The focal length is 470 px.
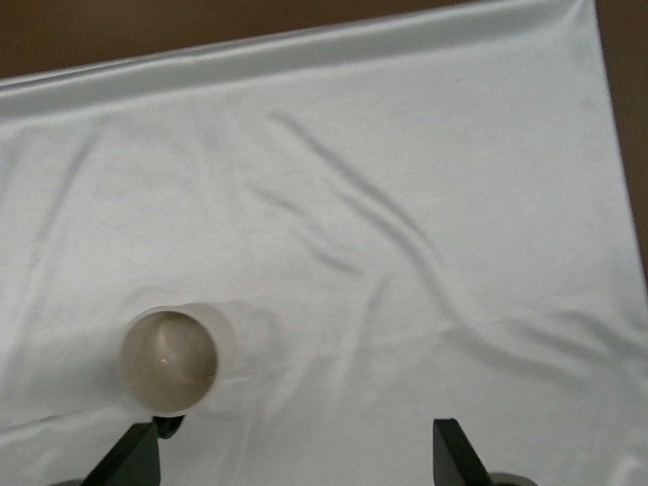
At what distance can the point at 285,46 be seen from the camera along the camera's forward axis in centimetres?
48.9

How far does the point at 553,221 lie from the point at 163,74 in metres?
0.432

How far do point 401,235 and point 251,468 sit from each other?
0.286 meters

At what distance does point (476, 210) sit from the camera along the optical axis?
479 millimetres

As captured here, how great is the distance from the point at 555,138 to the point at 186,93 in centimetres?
38.6

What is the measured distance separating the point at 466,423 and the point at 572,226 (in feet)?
0.758

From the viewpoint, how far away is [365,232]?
0.481m

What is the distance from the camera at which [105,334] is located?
0.486 meters

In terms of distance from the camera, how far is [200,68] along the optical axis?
490 millimetres

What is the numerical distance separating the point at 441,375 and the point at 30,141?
1.628 ft

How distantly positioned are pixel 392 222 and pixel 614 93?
10.49 inches

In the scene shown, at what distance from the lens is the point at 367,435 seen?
47.3cm

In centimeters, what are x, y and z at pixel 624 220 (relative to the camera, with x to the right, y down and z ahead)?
(30.9, -2.3, 47.4)

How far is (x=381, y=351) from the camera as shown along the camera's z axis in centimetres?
47.6

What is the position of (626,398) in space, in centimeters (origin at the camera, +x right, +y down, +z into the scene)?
(31.0, 16.0, 46.6)

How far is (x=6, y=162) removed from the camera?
1.637ft

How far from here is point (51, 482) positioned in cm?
48.2

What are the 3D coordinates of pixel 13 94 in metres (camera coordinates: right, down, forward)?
(-0.329, -0.157, 0.499)
